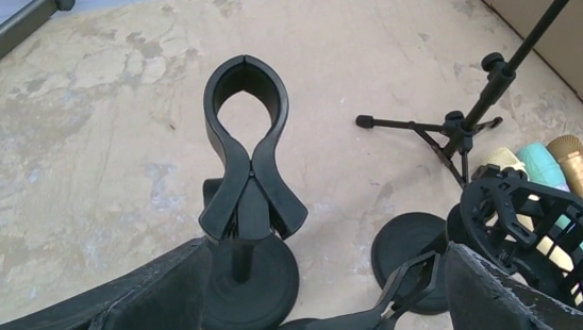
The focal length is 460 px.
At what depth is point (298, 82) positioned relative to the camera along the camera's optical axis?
1.901 feet

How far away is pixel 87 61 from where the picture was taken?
55.5 cm

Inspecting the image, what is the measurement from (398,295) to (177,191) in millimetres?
315

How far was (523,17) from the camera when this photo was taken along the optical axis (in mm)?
657

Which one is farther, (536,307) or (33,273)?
(33,273)

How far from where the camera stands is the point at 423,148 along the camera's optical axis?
0.549m

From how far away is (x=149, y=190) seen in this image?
1.573 feet

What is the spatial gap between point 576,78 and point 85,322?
0.719 m

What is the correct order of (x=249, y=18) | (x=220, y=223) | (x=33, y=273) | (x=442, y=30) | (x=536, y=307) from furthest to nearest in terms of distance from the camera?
(x=442, y=30) → (x=249, y=18) → (x=33, y=273) → (x=220, y=223) → (x=536, y=307)

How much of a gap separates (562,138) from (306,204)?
335mm

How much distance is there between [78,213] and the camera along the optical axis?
45.9 centimetres

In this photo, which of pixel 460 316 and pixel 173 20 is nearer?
pixel 460 316

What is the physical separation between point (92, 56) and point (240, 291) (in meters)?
0.329

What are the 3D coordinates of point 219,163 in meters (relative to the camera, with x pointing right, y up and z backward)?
(-0.074, 0.001, -0.505)

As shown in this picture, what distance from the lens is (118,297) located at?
9.8 cm

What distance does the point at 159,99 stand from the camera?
0.540 meters

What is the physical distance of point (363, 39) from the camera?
63.6 cm

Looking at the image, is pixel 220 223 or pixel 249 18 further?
pixel 249 18

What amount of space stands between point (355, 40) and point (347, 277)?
0.338m

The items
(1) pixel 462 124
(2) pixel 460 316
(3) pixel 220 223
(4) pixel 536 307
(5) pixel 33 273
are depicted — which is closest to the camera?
(4) pixel 536 307

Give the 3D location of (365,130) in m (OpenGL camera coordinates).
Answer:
(0.092, 0.042, -0.553)

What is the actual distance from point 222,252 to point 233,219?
0.212 metres

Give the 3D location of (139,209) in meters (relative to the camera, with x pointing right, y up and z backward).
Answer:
(-0.145, -0.044, -0.467)
